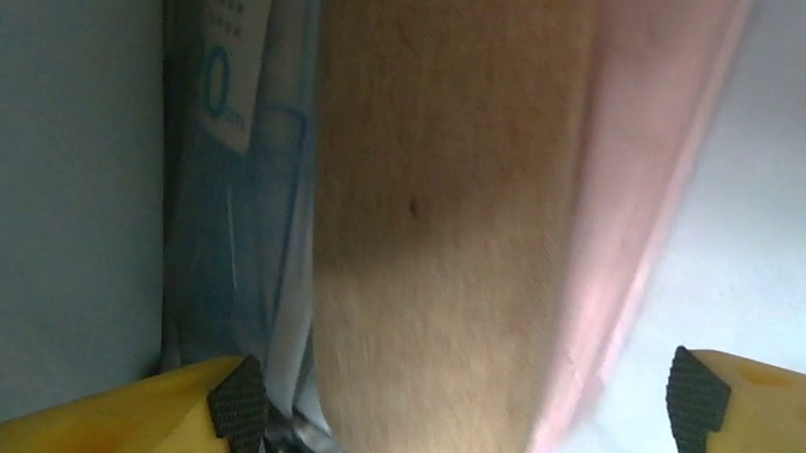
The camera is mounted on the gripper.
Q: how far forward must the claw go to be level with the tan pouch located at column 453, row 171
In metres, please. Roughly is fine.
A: 0.05 m
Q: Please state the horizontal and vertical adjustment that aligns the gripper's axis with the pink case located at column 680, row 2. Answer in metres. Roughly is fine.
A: right by 0.05 m, up by 0.05 m
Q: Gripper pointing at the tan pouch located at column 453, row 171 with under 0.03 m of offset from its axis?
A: yep
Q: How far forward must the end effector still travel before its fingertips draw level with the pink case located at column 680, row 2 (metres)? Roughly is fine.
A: 0.06 m
